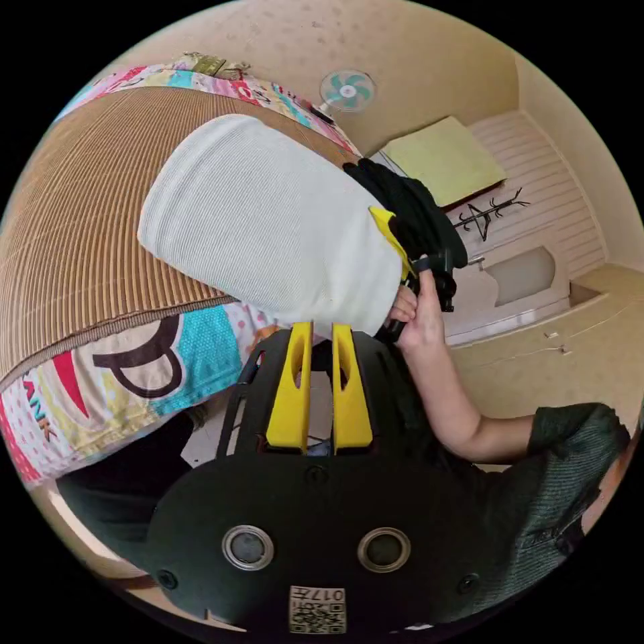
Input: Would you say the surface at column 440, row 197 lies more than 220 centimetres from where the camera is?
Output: No.
